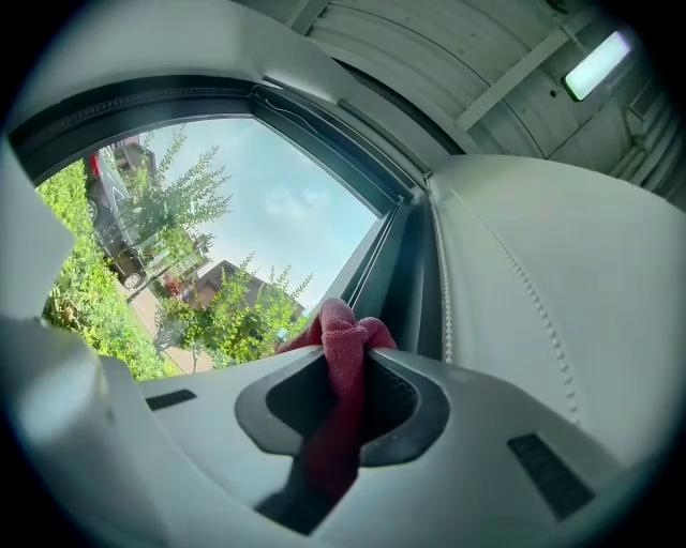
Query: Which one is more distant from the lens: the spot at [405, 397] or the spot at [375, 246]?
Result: the spot at [375, 246]
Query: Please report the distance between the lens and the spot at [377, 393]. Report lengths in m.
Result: approx. 0.079 metres
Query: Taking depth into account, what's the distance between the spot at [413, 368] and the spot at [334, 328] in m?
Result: approx. 0.049 metres
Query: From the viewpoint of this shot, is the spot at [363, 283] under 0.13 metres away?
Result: no
